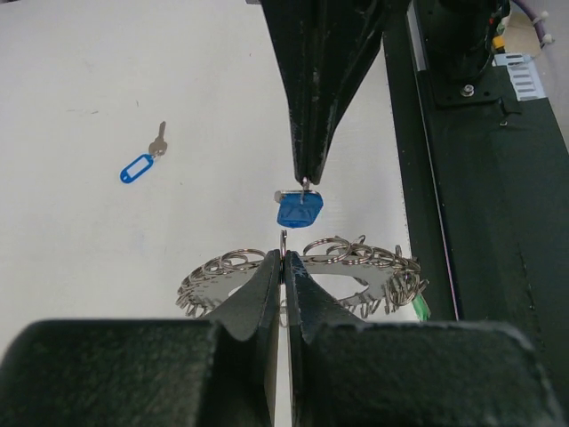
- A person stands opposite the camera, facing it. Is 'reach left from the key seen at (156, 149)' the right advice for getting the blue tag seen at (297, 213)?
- Yes.
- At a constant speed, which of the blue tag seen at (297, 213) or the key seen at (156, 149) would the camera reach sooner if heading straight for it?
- The blue tag.
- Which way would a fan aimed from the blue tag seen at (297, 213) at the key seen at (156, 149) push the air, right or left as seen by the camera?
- Left.
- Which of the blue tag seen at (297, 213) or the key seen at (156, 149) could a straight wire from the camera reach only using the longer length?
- The key.
